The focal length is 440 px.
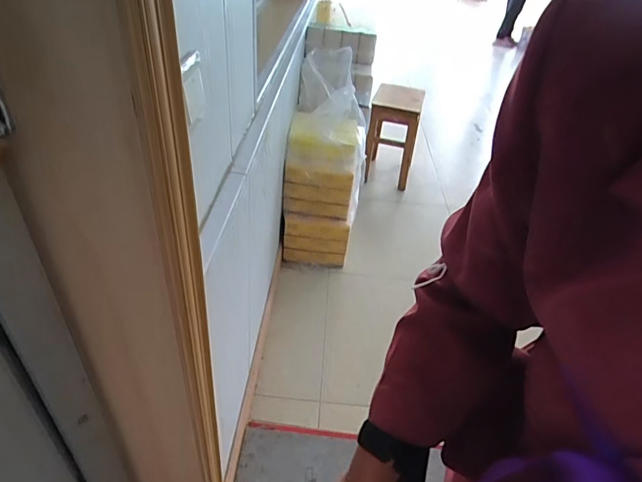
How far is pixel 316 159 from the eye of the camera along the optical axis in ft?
5.524

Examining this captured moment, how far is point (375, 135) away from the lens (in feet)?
7.650

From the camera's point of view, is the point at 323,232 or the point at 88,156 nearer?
the point at 88,156

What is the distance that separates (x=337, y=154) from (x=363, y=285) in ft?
1.882

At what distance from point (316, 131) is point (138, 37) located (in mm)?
1301

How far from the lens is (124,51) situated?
35.3 cm

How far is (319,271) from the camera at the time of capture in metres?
1.882

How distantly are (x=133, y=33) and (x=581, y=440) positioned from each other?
411 millimetres

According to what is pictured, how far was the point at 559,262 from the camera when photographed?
226mm

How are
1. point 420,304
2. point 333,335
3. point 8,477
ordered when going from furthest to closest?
point 333,335 → point 8,477 → point 420,304

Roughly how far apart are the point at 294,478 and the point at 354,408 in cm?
28.1

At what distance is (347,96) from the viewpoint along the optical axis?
1627mm

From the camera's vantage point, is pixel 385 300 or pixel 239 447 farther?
pixel 385 300

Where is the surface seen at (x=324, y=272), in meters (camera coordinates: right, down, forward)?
(0.014, 0.135, 1.891)

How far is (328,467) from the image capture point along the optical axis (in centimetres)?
118.1

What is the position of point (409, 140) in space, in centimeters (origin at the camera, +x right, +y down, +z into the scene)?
(47.9, -54.1, 236.8)

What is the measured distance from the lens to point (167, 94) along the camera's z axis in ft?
1.341

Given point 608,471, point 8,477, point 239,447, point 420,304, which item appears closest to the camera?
point 608,471

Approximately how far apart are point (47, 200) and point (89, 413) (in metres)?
0.326

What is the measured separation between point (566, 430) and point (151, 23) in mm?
412

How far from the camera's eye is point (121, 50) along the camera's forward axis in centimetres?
35.2

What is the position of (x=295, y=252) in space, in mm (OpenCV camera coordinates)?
(-106, 47, 1825)

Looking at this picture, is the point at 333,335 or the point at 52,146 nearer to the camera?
the point at 52,146
